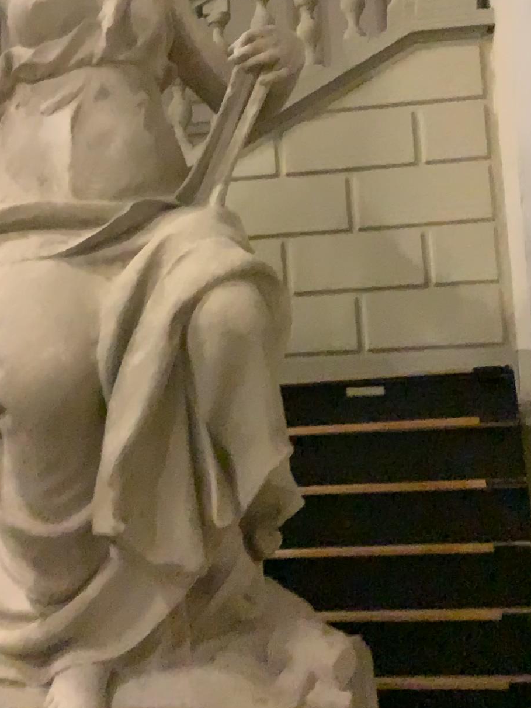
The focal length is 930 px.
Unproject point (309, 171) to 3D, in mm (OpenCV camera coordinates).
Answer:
(219, -896, 4549)

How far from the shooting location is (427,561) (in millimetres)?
4002

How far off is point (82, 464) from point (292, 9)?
3091 millimetres

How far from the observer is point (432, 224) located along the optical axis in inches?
178

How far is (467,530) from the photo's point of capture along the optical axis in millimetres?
3997

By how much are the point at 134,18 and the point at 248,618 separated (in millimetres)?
1976

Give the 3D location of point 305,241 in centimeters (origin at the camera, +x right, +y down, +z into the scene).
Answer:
(20, -55, 457)

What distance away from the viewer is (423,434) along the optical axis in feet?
13.2

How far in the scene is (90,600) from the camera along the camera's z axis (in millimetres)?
2627

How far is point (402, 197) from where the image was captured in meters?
4.53

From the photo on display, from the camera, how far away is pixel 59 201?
112 inches

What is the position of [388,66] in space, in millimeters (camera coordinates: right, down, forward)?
(612, -1422, 4549)

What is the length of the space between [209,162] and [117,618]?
1367 mm

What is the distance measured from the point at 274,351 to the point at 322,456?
47.2 inches

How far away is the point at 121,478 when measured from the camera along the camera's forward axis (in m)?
2.42

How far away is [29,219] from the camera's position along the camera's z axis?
283cm

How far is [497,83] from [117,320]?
2587mm
